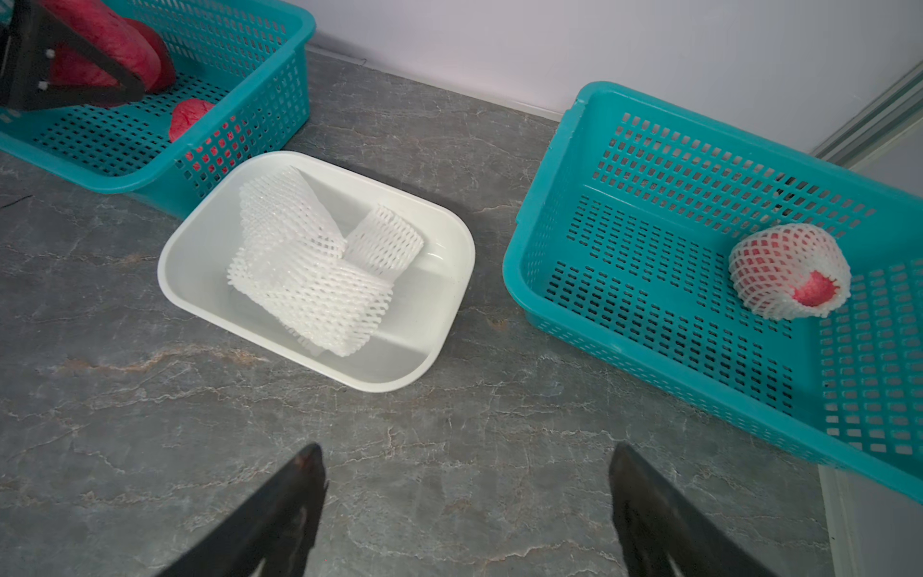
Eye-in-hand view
1. How far forward along the gripper's pointing direction does the rounded white tub seen at [166, 270] sit relative to the gripper's fingertips in cm?
17.1
2. need to line the fingers up with the rounded white tub seen at [166, 270], which way, left or right?
left
3. Fingertips: closer than 60 cm to the netted apple seen at [783, 270]?
yes
